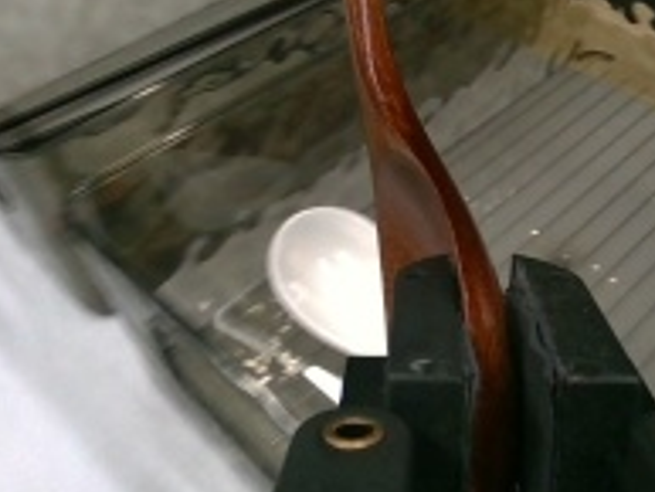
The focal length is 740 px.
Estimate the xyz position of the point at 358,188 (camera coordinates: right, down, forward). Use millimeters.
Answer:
(13, -22, 285)

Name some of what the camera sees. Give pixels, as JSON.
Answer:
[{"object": "wooden spoon", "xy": [402, 174]}]

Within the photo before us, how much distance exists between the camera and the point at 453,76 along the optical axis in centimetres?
29.0

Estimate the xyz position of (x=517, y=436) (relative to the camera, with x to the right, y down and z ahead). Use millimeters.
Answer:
(22, 22, 82)

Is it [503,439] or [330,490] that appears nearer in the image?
[330,490]

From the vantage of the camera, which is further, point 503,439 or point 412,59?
point 412,59

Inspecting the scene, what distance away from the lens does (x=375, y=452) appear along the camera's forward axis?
0.06m

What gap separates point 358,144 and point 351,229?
0.04 meters

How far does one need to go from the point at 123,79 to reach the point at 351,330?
0.647ft

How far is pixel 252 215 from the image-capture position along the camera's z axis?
0.855 feet

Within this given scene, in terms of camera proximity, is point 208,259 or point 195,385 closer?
point 195,385

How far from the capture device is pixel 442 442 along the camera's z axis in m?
0.07

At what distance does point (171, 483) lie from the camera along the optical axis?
222 millimetres

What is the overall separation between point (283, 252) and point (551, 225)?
0.10 m

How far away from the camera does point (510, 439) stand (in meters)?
0.08

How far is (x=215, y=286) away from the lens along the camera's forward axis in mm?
265

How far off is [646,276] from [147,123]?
175mm

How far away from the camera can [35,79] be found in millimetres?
369
